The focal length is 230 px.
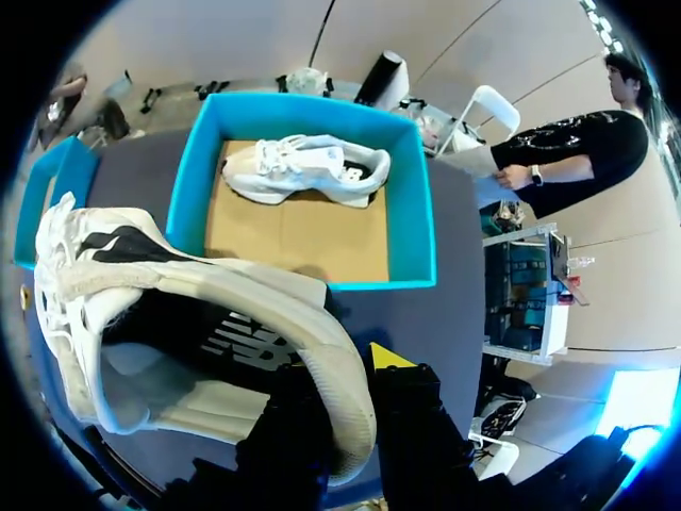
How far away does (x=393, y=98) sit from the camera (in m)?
1.128

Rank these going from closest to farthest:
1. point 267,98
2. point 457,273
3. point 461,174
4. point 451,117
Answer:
point 267,98, point 457,273, point 461,174, point 451,117

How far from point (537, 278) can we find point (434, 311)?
1.125 metres

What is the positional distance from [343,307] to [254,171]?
0.283 metres

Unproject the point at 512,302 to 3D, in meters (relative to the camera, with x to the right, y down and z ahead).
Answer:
(1.014, 0.266, 1.174)

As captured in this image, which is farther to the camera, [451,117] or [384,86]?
[451,117]

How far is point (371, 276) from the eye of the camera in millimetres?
431

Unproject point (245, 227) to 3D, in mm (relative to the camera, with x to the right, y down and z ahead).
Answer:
(-194, -61, 359)

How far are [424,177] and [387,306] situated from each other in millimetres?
255

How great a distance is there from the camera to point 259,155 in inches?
11.68

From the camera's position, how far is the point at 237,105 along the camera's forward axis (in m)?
0.267

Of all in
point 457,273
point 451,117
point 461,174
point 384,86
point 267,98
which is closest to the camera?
point 267,98

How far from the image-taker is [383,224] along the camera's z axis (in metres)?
0.453

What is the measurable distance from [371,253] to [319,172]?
0.632 ft

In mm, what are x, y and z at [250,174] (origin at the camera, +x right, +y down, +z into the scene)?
(-166, -139, 309)

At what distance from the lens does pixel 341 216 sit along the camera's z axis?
0.423m

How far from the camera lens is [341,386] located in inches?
2.65

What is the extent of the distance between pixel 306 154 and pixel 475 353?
0.618 metres

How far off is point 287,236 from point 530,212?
7.185 feet

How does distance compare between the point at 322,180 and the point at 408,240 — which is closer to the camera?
the point at 322,180

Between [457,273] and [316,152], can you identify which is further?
[457,273]

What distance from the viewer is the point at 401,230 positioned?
0.404 meters

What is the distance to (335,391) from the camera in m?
0.066
